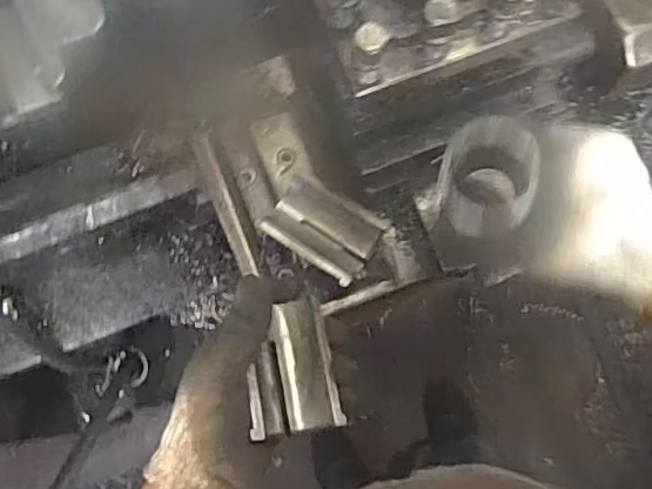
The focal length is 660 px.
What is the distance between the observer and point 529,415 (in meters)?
1.423

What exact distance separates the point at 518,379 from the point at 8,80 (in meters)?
1.213

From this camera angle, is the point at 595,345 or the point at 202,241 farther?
the point at 595,345

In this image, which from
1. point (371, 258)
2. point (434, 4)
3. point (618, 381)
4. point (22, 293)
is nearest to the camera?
point (434, 4)

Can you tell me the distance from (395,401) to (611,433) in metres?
0.440

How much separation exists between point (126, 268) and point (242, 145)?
17.8 centimetres

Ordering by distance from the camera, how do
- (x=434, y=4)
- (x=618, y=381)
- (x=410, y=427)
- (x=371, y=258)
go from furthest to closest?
(x=410, y=427) > (x=618, y=381) > (x=371, y=258) > (x=434, y=4)

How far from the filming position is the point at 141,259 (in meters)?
0.655

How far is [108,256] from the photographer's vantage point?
653mm

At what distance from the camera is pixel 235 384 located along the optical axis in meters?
0.395

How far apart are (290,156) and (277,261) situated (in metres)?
0.094

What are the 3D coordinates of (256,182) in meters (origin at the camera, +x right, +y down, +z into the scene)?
(-0.062, -0.055, 0.588)

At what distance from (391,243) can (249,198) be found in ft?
0.431

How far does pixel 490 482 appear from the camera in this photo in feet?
1.413

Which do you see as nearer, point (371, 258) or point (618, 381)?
point (371, 258)

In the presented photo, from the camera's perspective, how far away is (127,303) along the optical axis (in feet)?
2.167

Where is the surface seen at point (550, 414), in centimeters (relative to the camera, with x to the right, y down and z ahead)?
(47.7, 36.1, 140.7)

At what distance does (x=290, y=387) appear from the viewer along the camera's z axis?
1.463ft

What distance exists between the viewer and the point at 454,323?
1433mm

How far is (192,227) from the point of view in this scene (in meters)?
0.664

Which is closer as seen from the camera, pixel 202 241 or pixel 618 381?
pixel 202 241

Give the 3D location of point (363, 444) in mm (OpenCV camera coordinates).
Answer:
(79, 419, 1383)

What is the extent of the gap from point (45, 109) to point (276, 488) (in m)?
1.034
